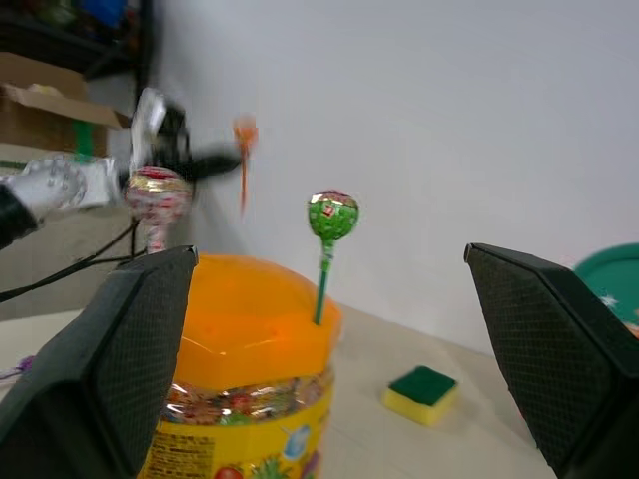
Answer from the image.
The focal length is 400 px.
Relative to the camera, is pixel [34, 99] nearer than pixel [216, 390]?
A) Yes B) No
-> B) No
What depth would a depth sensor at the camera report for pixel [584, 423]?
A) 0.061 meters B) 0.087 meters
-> A) 0.061 meters
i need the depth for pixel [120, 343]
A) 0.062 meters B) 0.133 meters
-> A) 0.062 meters
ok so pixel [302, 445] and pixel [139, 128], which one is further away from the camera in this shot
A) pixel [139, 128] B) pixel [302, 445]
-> A) pixel [139, 128]
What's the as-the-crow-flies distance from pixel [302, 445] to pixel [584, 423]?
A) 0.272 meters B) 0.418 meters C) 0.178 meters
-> C) 0.178 meters
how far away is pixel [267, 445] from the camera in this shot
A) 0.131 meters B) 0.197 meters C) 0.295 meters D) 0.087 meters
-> B) 0.197 meters
